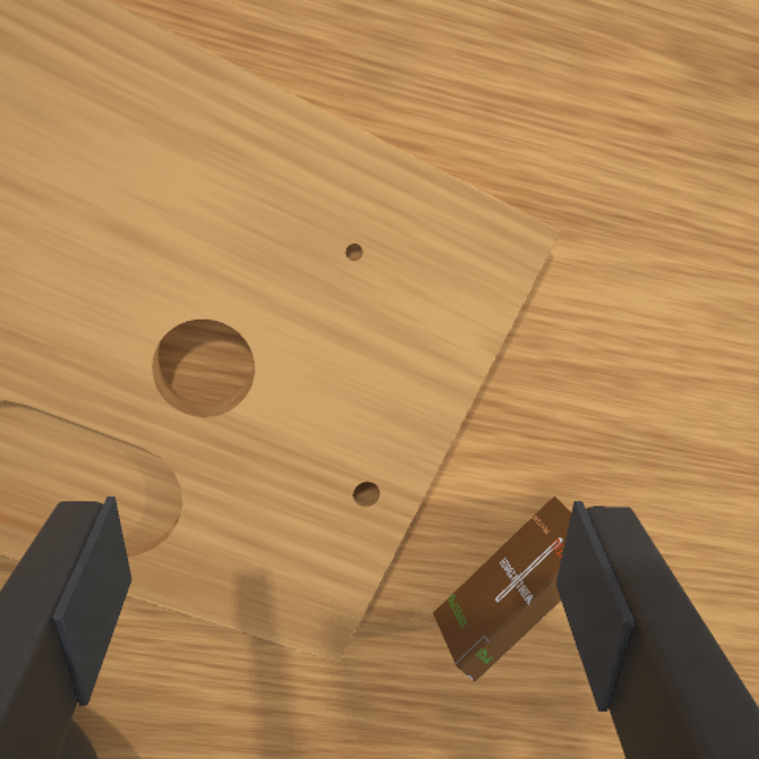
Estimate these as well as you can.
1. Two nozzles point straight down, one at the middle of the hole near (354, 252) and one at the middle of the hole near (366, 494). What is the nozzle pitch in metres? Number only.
0.069
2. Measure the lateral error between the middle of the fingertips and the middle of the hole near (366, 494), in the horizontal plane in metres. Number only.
0.039
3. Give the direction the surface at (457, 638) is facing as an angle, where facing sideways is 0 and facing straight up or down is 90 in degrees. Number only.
0
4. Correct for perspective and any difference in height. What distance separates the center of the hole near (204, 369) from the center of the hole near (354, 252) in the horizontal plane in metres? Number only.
0.050
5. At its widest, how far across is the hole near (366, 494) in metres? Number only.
0.008
